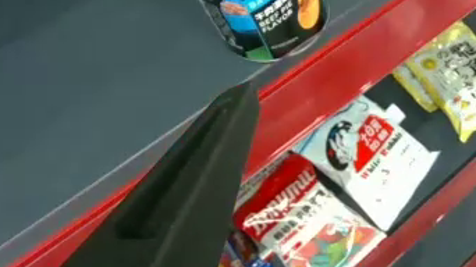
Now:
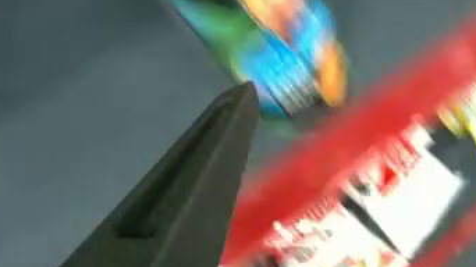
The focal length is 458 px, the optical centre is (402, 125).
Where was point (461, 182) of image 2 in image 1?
[436, 157]
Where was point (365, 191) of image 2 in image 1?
[341, 167]
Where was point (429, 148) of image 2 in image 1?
[403, 125]
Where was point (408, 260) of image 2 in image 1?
[385, 233]
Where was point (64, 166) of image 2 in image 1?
[38, 111]
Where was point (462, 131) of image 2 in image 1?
[436, 108]
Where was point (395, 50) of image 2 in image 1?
out of view
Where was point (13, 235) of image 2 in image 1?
out of view
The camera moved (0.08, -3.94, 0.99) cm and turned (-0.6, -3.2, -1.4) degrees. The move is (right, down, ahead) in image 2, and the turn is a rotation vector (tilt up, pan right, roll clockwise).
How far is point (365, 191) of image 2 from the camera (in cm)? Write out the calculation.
Same point in image 1: (341, 167)
Lens distortion: small
Corrected for the turn = (341, 167) rotated by (0.6, 3.2, 1.4) degrees = (366, 161)
Disparity in y = 161 - 191 = -30 px
Pixels from centre = 161 - 125 = 36 px
Depth = (focal length * move down - pixels from centre * move ahead) / disparity = (458 * (-3.94) - 36 * 0.99) / (-30) = (-1804.52 - 35.64) / (-30) = -1840.16 / (-30) = 61.3 cm
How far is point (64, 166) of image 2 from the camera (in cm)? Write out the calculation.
Same point in image 1: (38, 111)
Lens distortion: small
Corrected for the turn = (38, 111) rotated by (0.6, 3.2, 1.4) degrees = (78, 99)
Disparity in y = 99 - 166 = -67 px
Pixels from centre = 99 - 125 = -26 px
Depth = (focal length * move down - pixels from centre * move ahead) / disparity = (458 * (-3.94) - (-26) * 0.99) / (-67) = (-1804.52 - (-25.74)) / (-67) = -1778.78 / (-67) = 26.5 cm
